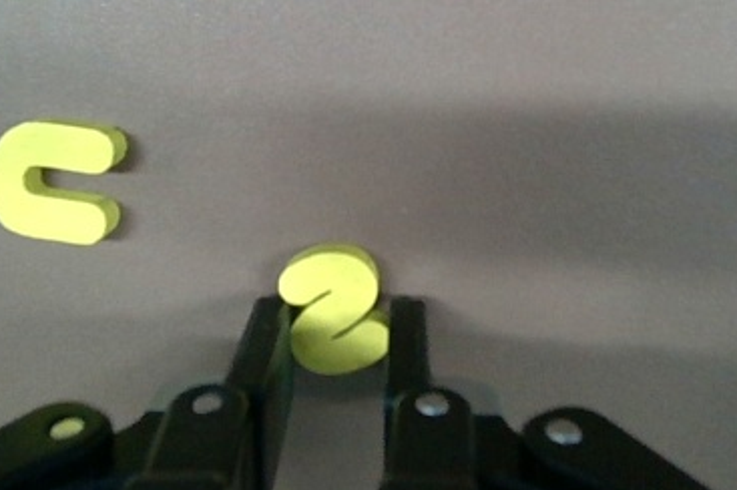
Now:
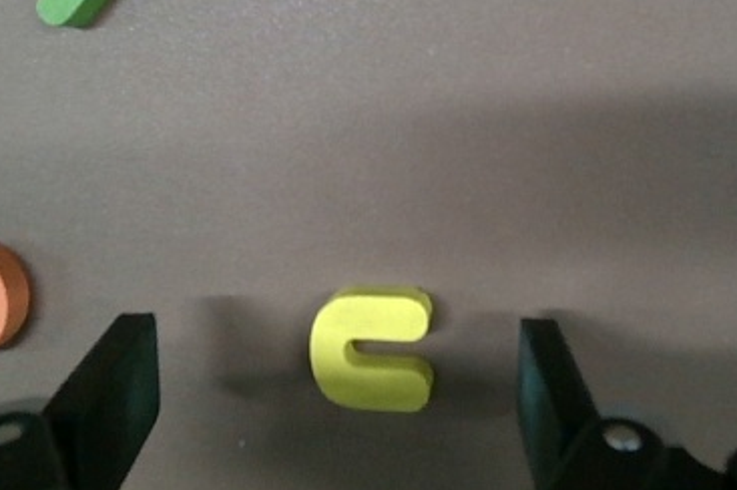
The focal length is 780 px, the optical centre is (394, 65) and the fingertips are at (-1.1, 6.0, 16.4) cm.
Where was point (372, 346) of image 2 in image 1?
[56, 176]
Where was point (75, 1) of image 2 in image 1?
out of view
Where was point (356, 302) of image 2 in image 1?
[44, 128]
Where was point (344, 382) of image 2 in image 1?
[19, 207]
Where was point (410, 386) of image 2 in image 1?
[89, 220]
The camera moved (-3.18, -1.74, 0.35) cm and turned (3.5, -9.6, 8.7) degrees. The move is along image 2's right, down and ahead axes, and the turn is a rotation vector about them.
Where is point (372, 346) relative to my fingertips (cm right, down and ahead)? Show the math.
Same point in image 1: (56, 176)
Lens distortion: small
Without the rotation = (56, 176) rotated by (-3.5, 9.6, -8.7) degrees = (221, 256)
Shift in x = 221 − 372 = -151 px
Pixels from centre = 221 − 394 = -173 px
Depth = (focal length × move right − pixels from centre × move ahead) / shift = (780 × (-3.18) − (-173) × 0.35) / (-151) = (-2480.4 − (-60.55)) / (-151) = -2419.85 / (-151) = 16.0 cm
Right of the camera = (x − centre x) × depth / focal length = (372 − 394) × 16.0 / 780 = -0.5 cm
Down from the camera = (y − centre y) × depth / focal length = (346 − 65) × 16.0 / 780 = 5.8 cm
From the fingertips = (right, down, depth) − fingertips = (-0.5, 5.8, 16.0) − (-1.1, 6.0, 16.4) = (0.6, -0.2, -0.4) cm
Between the fingers? yes
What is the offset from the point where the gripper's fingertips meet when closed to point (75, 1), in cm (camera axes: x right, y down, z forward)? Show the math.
Same point in image 1: out of view, so can't triangulate
Depth ≈ 16.4 cm
Right of the camera = (x − centre x) × depth / focal length = (75 − 394) × 16.4 / 780 = -6.7 cm
Down from the camera = (y − centre y) × depth / focal length = (1 − 65) × 16.4 / 780 = -1.3 cm
From the fingertips = (right, down, depth) − fingertips = (-6.7, -1.3, 16.4) − (-1.1, 6.0, 16.4) = (-5.6, -7.3, 0.0) cm
Between the fingers? no
